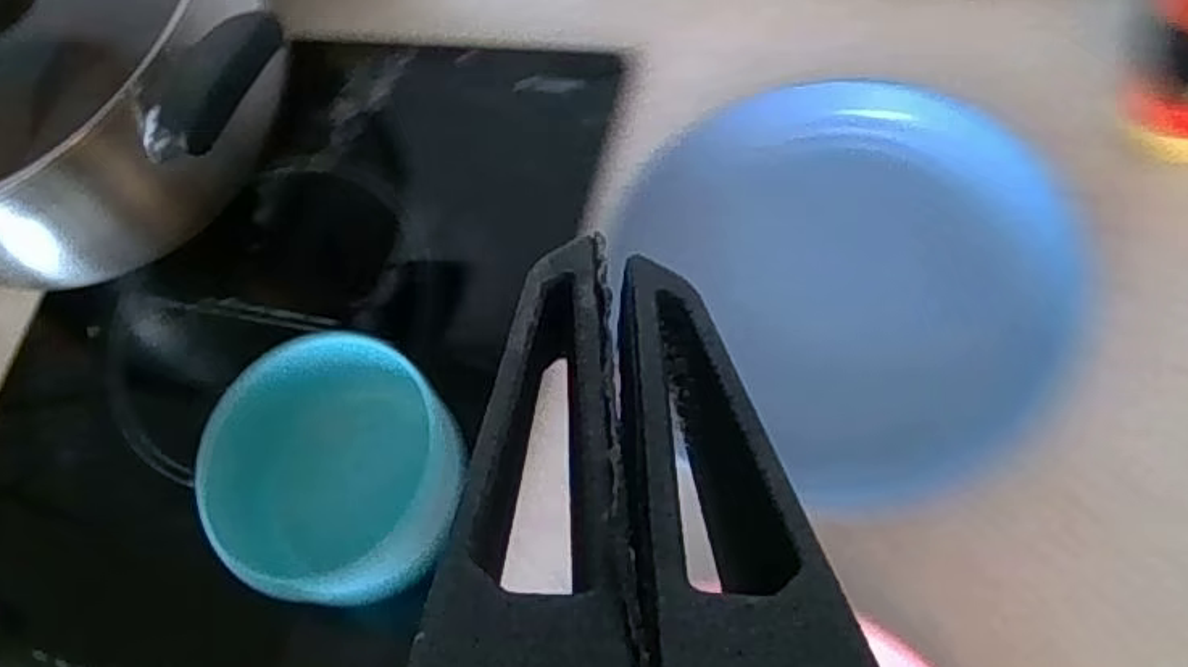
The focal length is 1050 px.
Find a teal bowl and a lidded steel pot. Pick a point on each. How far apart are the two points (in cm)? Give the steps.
Teal bowl: pixel (328, 464), depth: about 48.7 cm
Lidded steel pot: pixel (15, 70), depth: about 50.9 cm
Offset in the image plane: about 24.5 cm
Depth offset = 50.9 - 48.7 = 2.2 cm
Straight-line distance = sqrt(offset in the image plane^2 + depth offset^2) = sqrt(24.5^2 + 2.2^2) = 24.6 cm
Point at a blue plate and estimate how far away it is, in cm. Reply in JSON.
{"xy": [884, 282], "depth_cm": 45.8}
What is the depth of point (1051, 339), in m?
0.410
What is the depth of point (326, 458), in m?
0.489
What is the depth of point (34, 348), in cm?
59.4
